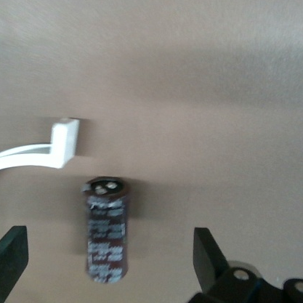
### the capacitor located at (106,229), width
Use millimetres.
About 24 millimetres.

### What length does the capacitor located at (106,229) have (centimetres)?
About 6.7 centimetres.

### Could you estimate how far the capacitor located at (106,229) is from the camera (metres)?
About 0.168 metres.

